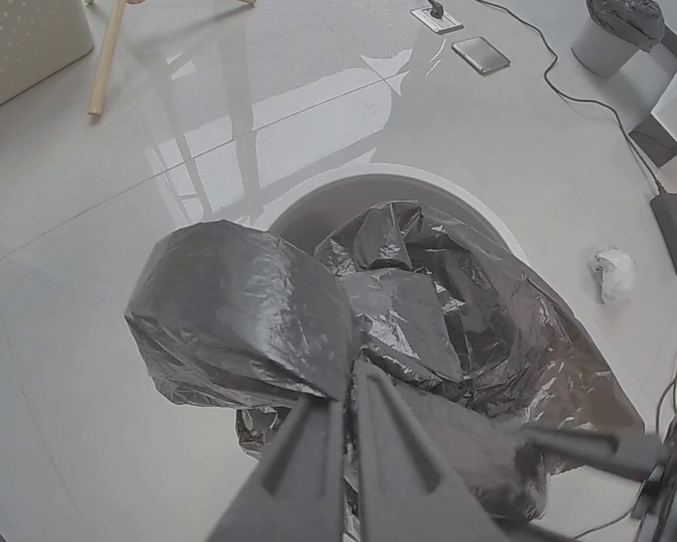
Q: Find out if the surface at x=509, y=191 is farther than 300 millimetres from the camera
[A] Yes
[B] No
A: A
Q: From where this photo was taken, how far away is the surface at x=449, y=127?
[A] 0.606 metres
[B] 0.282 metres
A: A
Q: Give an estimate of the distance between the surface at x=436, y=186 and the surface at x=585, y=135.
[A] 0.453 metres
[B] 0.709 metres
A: B
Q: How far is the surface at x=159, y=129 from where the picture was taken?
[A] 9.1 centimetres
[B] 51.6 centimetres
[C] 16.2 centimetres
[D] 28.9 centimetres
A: B
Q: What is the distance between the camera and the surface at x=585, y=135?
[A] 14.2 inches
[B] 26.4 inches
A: B
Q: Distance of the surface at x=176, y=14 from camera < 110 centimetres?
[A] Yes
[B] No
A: A
